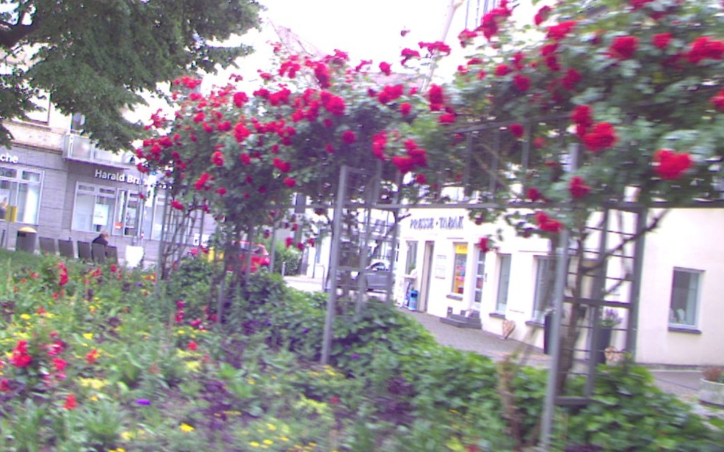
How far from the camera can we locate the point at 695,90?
10.6 ft

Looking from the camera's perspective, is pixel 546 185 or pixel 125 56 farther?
pixel 125 56

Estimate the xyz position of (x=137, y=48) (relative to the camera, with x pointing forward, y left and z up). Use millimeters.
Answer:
(14735, 4670, 3542)

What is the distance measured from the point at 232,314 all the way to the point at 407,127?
320 centimetres

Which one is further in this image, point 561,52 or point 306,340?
point 306,340

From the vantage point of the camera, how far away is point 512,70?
13.9 feet

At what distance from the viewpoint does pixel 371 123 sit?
221 inches

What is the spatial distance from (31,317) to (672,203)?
5409 mm

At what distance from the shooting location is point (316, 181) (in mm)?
5966

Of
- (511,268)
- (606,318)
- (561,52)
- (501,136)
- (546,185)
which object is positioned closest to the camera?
(561,52)

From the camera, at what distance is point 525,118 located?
4205 mm

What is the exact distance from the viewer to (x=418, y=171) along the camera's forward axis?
193 inches

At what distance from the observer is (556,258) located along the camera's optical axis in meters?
3.87

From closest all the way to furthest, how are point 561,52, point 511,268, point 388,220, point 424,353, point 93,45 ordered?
point 561,52
point 424,353
point 388,220
point 93,45
point 511,268

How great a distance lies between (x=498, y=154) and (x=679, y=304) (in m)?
15.9

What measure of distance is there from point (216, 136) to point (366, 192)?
1.76 meters

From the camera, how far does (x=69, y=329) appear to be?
5.96 metres

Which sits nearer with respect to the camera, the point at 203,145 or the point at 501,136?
the point at 501,136

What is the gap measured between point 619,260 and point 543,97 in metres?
0.99

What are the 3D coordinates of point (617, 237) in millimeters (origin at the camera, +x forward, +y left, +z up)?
(3971, -1343, -59)

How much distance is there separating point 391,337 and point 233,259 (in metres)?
2.44

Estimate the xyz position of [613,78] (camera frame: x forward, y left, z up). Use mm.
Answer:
(3678, -1223, 698)

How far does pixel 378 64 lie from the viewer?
5476 millimetres
